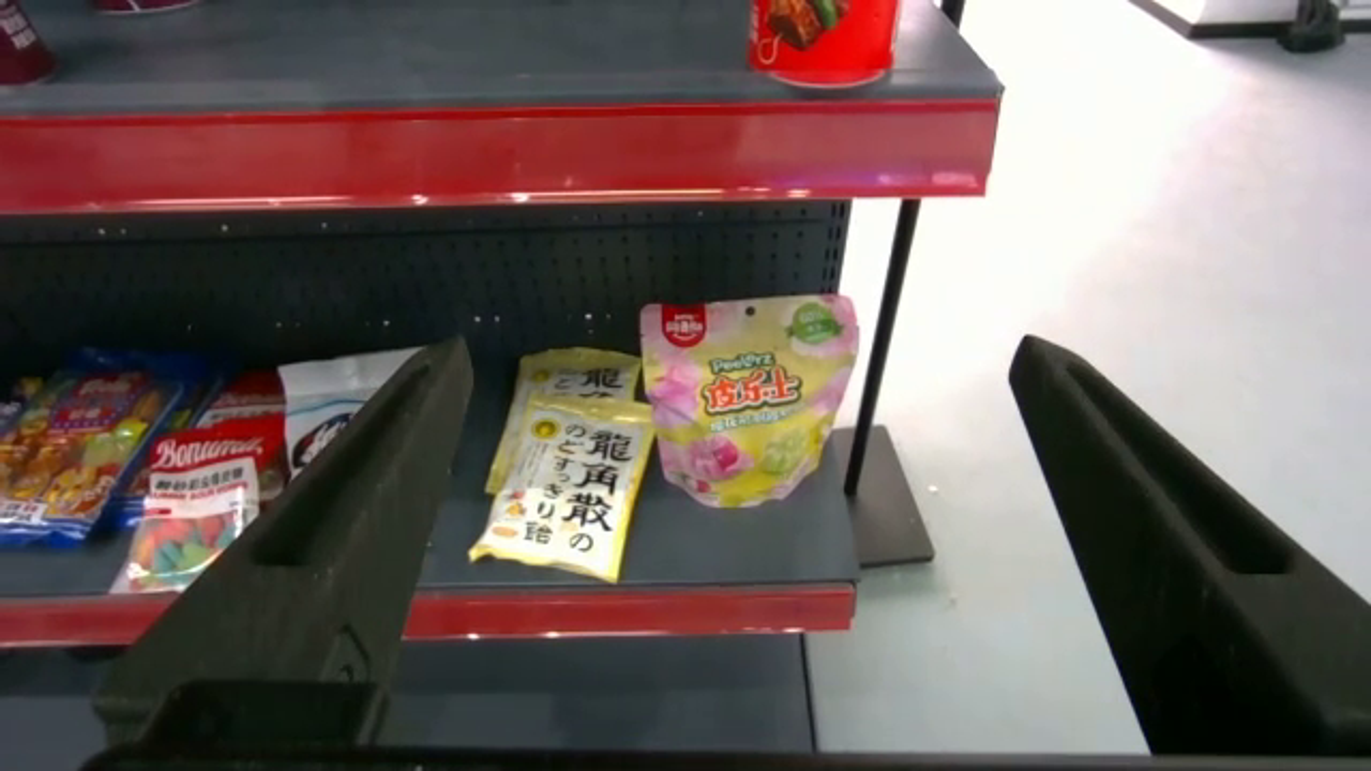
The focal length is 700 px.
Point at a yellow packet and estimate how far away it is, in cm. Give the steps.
Location: (564, 502)
Edge pixels: (510, 470), (633, 501)
Size in the image = sqrt((633 - 510)^2 + (501 - 470)^2) = 127 px
Actual size: about 12.0 cm
Depth = focal length * actual size / size in the image = 700 * 12.0 / 127 = 66.1 cm
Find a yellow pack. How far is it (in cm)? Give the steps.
Location: (750, 360)
Edge pixels: (654, 408), (840, 397)
Size in the image = sqrt((840 - 654)^2 + (408 - 397)^2) = 186 px
Actual size: about 15.8 cm
Depth = focal length * actual size / size in the image = 700 * 15.8 / 186 = 59.5 cm
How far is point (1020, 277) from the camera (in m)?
1.675
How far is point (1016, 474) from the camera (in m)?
1.298
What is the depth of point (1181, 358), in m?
1.512
